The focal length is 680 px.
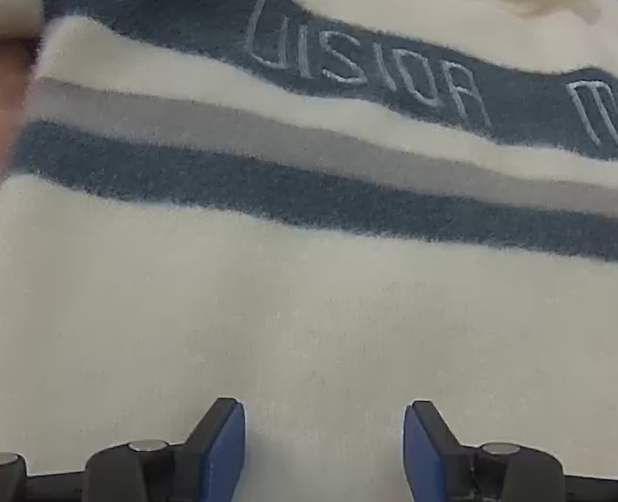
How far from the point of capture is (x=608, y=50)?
0.432 meters

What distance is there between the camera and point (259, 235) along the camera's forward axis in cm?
21.2

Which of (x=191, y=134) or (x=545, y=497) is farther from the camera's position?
(x=191, y=134)

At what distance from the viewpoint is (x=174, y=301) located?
0.611 feet

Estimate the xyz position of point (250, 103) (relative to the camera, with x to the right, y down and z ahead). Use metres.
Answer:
(-0.023, -0.057, 0.260)

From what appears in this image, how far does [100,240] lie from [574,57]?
33.3 centimetres

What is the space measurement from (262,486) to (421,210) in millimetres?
124

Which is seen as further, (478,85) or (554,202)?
(478,85)

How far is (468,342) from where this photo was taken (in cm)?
19.6

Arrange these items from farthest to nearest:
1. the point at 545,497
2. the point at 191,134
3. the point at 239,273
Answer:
the point at 191,134
the point at 239,273
the point at 545,497

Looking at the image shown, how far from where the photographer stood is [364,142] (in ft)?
0.869

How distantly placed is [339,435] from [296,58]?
191 mm

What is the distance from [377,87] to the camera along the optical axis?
30.2cm

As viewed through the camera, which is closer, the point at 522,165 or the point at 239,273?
the point at 239,273

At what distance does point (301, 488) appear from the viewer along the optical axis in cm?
15.3

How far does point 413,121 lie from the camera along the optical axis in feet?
0.943

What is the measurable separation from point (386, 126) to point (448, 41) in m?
0.133

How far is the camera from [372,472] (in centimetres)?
16.0

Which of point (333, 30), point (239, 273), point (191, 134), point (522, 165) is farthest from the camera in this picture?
point (333, 30)

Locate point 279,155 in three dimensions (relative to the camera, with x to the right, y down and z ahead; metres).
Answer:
(-0.011, -0.034, 0.244)

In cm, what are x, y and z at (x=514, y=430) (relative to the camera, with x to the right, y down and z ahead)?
(5.6, 4.9, 17.6)

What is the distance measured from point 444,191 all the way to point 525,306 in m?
0.061

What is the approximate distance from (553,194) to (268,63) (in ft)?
0.441
